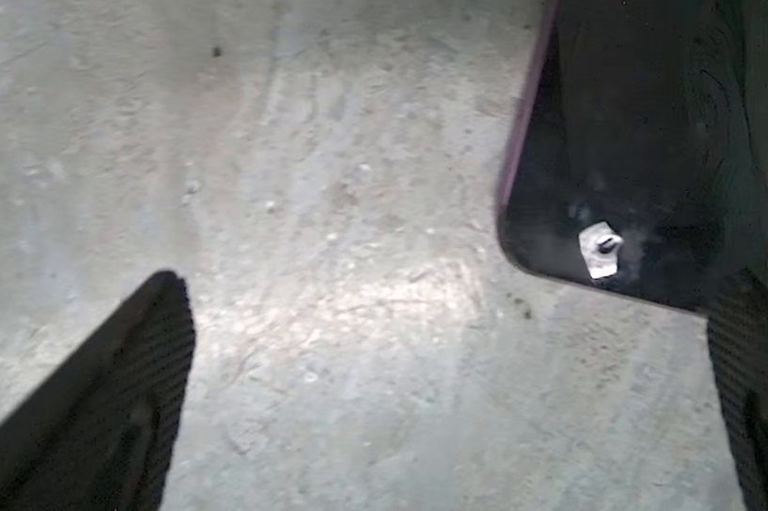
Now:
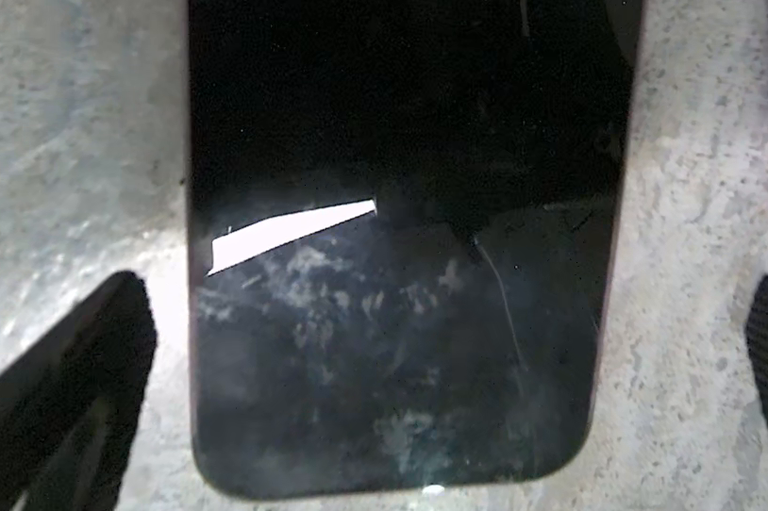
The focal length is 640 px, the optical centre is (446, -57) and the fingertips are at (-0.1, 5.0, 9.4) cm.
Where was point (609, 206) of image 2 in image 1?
out of view
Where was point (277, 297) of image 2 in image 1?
[584, 110]
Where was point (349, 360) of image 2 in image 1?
[618, 176]
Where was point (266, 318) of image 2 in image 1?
[573, 125]
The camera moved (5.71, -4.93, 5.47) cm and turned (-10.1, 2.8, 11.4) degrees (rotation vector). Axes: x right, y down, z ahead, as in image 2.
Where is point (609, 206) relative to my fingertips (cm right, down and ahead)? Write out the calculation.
In image 1: out of view, so can't triangulate
Depth ~ 10.9 cm
Right of the camera ~ 2.8 cm
Down from the camera ~ 4.2 cm
Offset = (right, down, depth) - fingertips = (2.8, 4.2, 10.9) - (-0.1, 5.0, 9.4) = (2.9, -0.8, 1.5) cm
Between the fingers? no
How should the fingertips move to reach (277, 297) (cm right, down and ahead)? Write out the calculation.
In image 1: (584, 110)
Lens distortion: small
With the camera's turn undone = (584, 110) rotated by (10.1, -2.8, -11.4) degrees = (567, -33)
Shift in y = -33 - 297 = -330 px
Pixels from centre = -33 - (-57) = 24 px
Depth = (focal length * move down - pixels from centre * move ahead) / shift = (640 * (-4.93) - 24 * 5.47) / (-330) = (-3155.2 - 131.28) / (-330) = -3286.48 / (-330) = 10.0 cm
Right of the camera ~ -2.7 cm
Down from the camera ~ 5.2 cm
Offset = (right, down, depth) - fingertips = (-2.7, 5.2, 10.0) - (-0.1, 5.0, 9.4) = (-2.6, 0.2, 0.6) cm
Between the fingers? maybe
